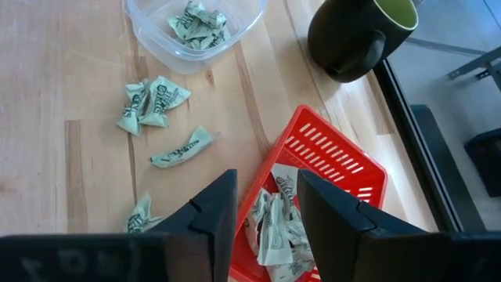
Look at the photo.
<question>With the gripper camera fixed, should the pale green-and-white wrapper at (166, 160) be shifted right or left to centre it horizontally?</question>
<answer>right</answer>
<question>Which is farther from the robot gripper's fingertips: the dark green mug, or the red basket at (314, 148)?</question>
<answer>the dark green mug</answer>
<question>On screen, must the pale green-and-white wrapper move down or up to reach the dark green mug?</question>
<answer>up</answer>
